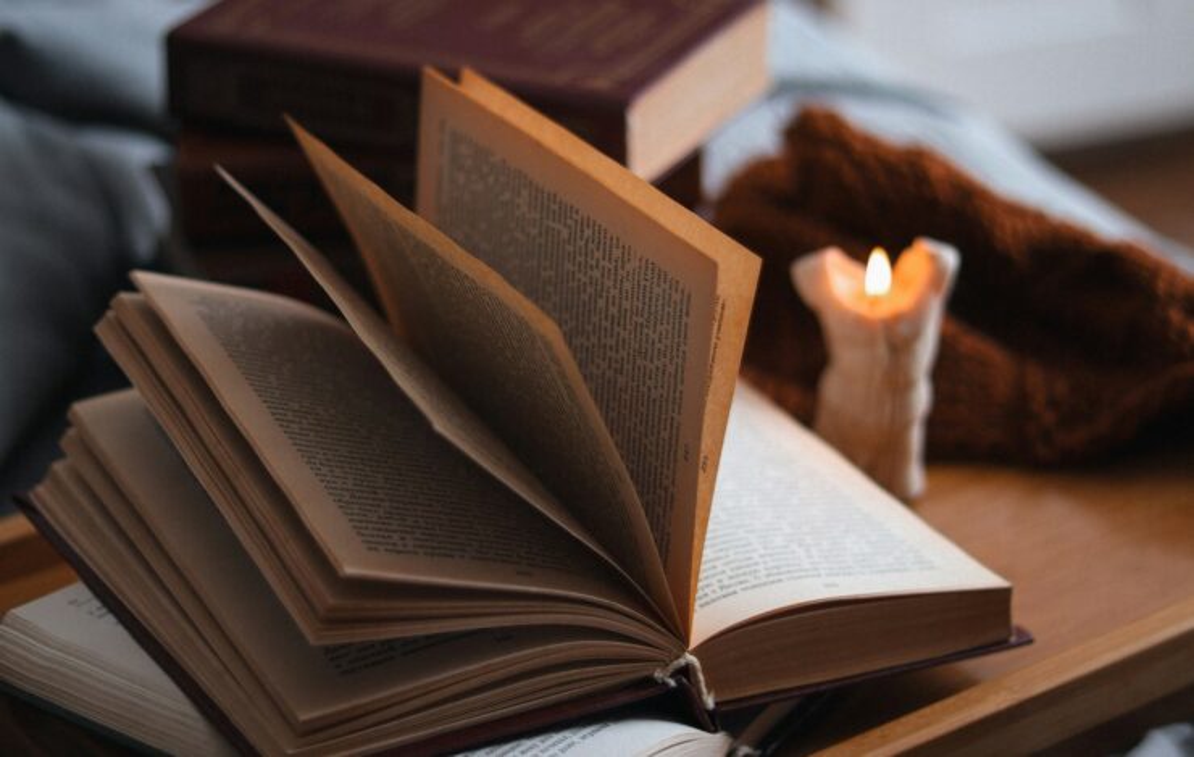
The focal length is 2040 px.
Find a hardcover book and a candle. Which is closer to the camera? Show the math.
Hardcover book: pixel (488, 473), depth ≈ 59.1 cm
Candle: pixel (878, 352), depth ≈ 66.8 cm
Comparison: 59.1 < 66.8
Closer to the camera: hardcover book
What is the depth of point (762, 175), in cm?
84.8
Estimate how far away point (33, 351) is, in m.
0.761
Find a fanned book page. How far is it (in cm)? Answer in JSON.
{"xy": [602, 288], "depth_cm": 56.2}
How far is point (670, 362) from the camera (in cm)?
53.6
